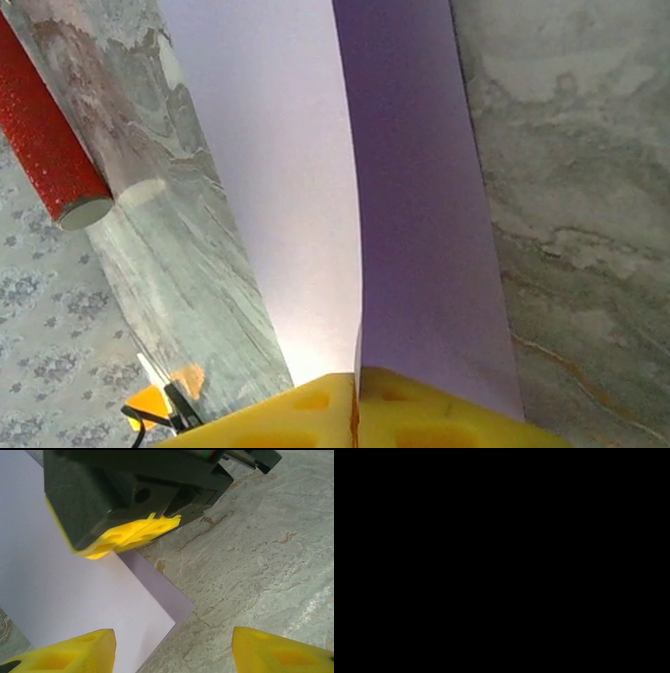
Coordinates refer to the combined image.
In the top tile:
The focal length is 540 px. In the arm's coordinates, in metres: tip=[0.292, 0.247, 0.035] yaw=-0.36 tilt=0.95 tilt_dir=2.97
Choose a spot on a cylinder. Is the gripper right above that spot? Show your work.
Cylinder: pixel (23, 113)
Where the gripper would land: (402, 364)
Gap right in the picture ≈ -0.352 m
Gap up in the picture ≈ -0.075 m (as if seen from straight overhead; perspective puts the point's pixel above the landing spot)
Picture right, in the arm's axes = (cos(yaw), sin(yaw)) = (cos(-0.36), sin(-0.36)) = (0.936, -0.352)
Picture up, in the arm's axes = (-sin(yaw), cos(yaw)) = (0.352, 0.936)
Move = gap right * picture right + gap up * picture up = -0.352 * (0.936, -0.352) + (-0.075) * (0.352, 0.936) = (-0.356, 0.054) m
New position = tip + move = (0.292, 0.247) + (-0.356, 0.054) = (-0.064, 0.301) m
Length of the move = sqrt((-0.356)^2 + 0.054^2) = 0.360 m
Lined up (within 0.02 m)? 0.360 >= 0.02, so no
